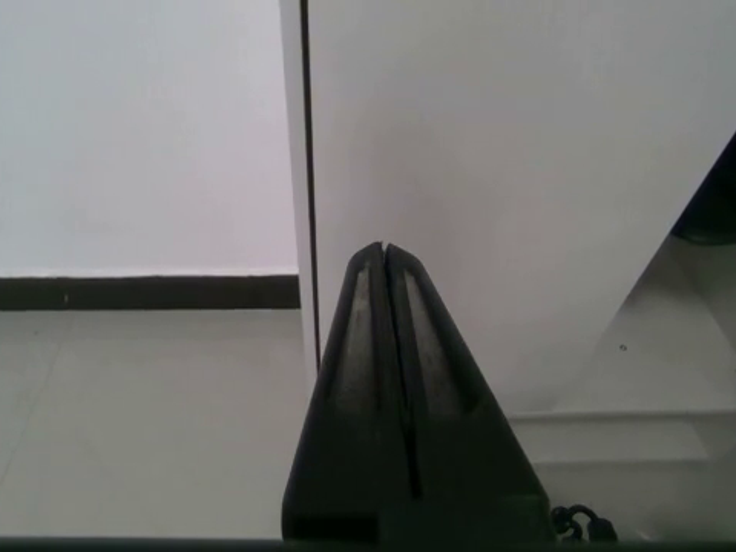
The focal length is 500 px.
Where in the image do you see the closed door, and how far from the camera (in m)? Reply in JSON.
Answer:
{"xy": [499, 183], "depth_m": 0.315}

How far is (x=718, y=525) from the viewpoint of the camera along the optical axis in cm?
65.9

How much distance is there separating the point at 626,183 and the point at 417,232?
5.34 inches

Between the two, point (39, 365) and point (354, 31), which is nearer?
point (354, 31)

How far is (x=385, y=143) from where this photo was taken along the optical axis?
11.14 inches

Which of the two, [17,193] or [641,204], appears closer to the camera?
[641,204]

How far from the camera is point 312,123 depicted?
26.8cm

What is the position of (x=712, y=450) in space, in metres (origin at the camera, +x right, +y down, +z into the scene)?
(0.466, 0.236, 0.691)

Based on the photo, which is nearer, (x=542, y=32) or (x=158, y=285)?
(x=542, y=32)

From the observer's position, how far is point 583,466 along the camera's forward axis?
2.278 feet

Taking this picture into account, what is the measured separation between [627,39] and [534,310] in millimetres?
217

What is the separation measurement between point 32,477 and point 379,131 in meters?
0.68

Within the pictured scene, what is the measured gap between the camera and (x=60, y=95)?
56.8 centimetres

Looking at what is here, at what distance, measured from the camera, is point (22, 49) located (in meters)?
0.53

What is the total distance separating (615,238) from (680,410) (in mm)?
355

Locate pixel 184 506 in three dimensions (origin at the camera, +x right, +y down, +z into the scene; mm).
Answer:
(-237, 298, 626)

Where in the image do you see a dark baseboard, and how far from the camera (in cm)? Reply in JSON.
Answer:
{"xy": [69, 292], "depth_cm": 78.7}

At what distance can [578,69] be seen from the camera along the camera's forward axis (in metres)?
0.27

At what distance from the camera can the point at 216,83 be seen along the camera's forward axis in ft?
1.86
